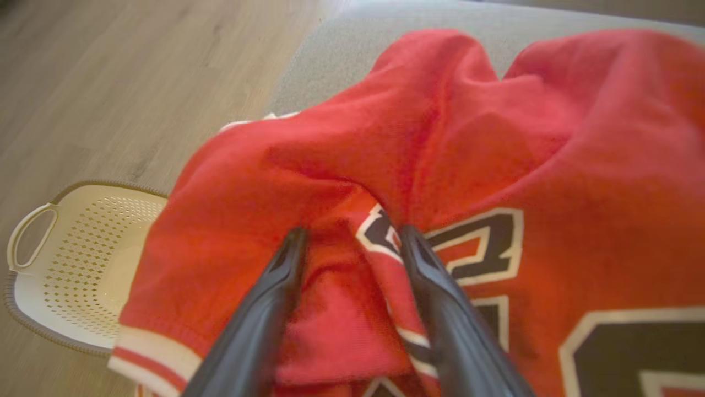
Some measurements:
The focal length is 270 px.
Q1. Would you say the cream perforated plastic basket located at <82, 253> lies more than 20 cm from where the camera is?
A1. Yes

Q2. What's the camera's distance to the surface at <156, 26>? Report lengths in centimeters. No need to be exact.
A2. 86 cm

Q3. The surface at <132, 44> is it farther from camera than the surface at <518, 22>?
A3. Yes

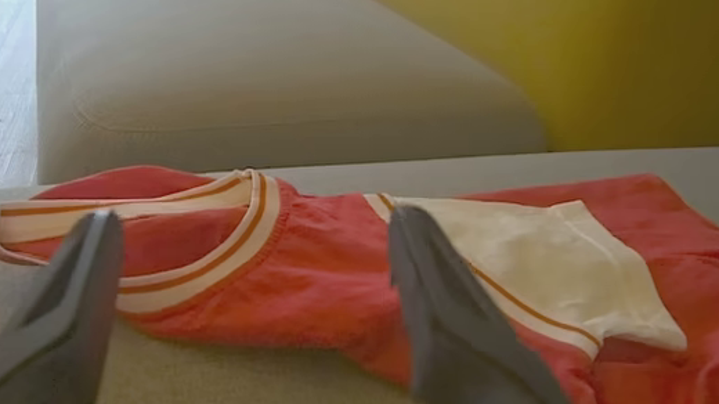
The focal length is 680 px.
Q4. Would you say the surface at <562, 206> lies more than 20 cm from where the camera is?
A4. Yes

Q5. What's the camera's distance to the surface at <593, 352>? Report lengths in centimeters. No need to be exact.
A5. 30 cm

Q6. The surface at <230, 10> is it farther from camera than the surface at <187, 191>?
A6. Yes

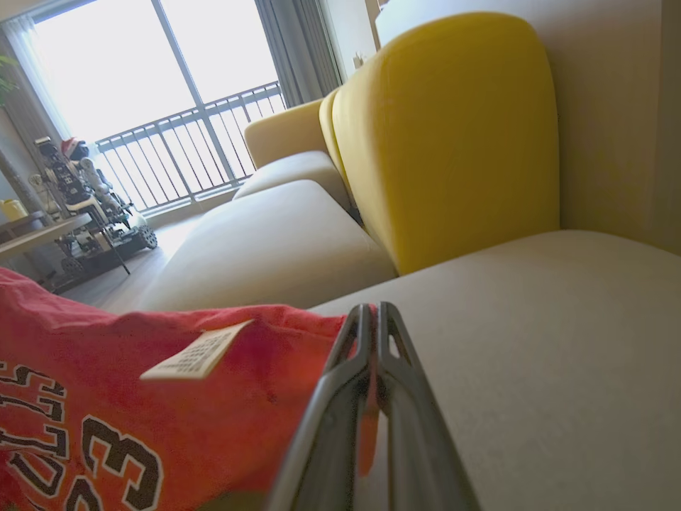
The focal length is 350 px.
Q7. Would you say the yellow cushion located at <454, 128> lies more than 90 cm from where the camera is?
A7. No

Q8. What's the camera's distance to the surface at <605, 74>? Report lengths in centimeters. No need to be exact.
A8. 46 cm

Q9. The surface at <498, 361> is it farther from camera than the surface at <230, 139>?
A9. No

